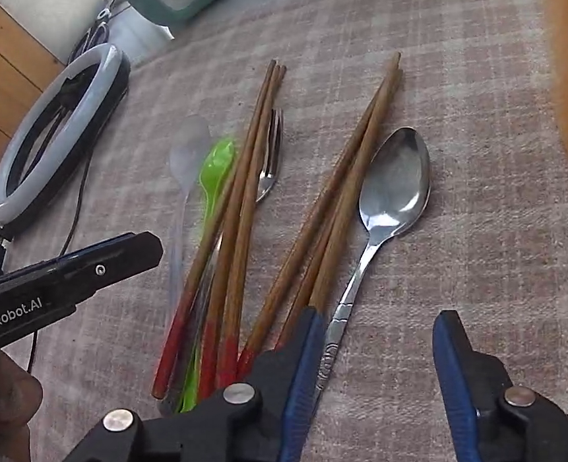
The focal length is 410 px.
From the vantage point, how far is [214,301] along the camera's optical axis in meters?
0.20

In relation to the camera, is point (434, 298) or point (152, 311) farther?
point (152, 311)

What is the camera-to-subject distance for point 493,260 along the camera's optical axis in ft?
0.49

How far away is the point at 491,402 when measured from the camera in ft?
0.23

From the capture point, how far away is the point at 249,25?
1.059ft

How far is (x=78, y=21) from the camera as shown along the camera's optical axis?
56.7 centimetres

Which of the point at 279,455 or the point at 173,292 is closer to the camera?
the point at 279,455

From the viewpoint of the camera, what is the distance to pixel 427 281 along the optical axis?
0.16 m

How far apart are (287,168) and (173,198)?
88 mm

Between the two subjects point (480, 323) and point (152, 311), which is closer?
point (480, 323)

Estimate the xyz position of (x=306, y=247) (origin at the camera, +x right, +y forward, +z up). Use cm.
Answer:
(1.1, 19.5, -0.8)

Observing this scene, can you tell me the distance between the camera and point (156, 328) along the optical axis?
228 millimetres

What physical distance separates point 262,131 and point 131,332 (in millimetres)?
147

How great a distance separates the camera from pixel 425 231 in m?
0.17

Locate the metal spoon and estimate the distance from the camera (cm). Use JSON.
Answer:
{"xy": [392, 195], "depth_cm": 17.8}

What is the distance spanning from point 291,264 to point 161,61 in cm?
29.4

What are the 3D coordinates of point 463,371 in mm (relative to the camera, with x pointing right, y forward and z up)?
(39, 82, -33)

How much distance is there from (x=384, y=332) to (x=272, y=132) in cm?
13.1
